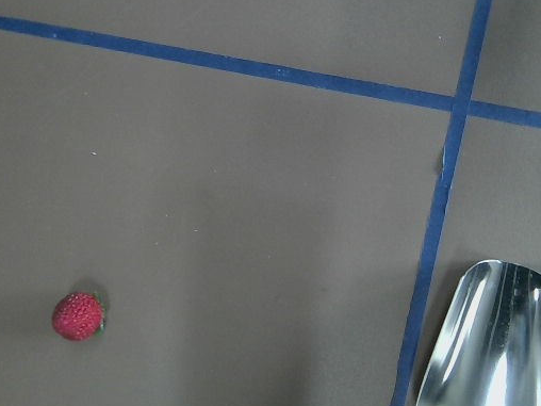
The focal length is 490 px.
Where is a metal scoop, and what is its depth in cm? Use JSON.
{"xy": [503, 379], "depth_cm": 30.0}
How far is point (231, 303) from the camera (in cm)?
34.0
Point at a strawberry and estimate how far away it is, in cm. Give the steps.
Pixel: (79, 312)
Opposite edges: (78, 292), (78, 340)
Size in the image = 340 − 292 = 48 px
Real size ≈ 3.2 cm
Depth = focal length × real size / size in the image = 490 × 3.2 / 48 = 32.7 cm
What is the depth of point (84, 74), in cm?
35.0
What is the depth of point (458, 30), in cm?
32.2
